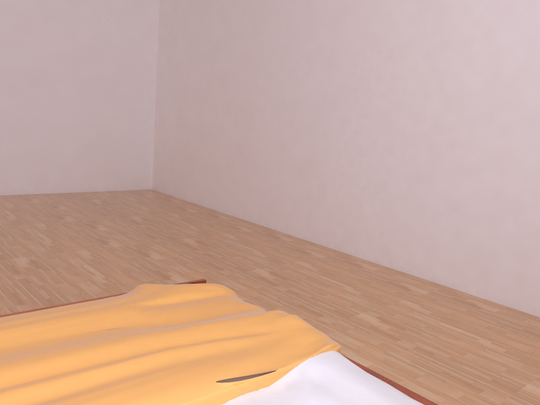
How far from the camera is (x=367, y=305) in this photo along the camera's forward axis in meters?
2.69

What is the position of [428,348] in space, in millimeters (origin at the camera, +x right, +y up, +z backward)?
(689, -636, -2224)

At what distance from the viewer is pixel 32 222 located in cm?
387

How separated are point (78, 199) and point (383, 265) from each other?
2.99 meters

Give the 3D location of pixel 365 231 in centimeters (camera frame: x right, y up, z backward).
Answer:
(67, -21, -357)

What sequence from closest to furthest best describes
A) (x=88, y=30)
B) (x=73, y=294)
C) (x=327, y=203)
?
1. (x=73, y=294)
2. (x=327, y=203)
3. (x=88, y=30)

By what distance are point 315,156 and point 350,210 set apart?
1.71 feet

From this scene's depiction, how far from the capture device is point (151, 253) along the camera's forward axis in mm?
3296

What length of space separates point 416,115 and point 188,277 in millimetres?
1720

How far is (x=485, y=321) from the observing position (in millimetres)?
2601

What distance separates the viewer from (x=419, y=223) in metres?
3.25

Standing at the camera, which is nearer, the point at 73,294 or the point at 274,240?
the point at 73,294

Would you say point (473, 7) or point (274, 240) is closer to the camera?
point (473, 7)

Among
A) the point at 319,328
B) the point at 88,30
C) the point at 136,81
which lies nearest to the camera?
the point at 319,328

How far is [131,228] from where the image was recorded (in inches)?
154

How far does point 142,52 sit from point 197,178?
1.52m

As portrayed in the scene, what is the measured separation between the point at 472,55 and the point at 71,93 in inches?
148

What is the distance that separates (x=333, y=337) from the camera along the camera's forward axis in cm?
226

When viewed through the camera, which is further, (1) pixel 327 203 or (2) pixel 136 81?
(2) pixel 136 81

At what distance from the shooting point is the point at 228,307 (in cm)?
165

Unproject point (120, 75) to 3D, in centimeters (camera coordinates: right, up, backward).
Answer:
(-155, 132, -533)

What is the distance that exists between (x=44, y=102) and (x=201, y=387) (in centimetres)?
445

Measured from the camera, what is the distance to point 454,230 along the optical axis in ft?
10.1
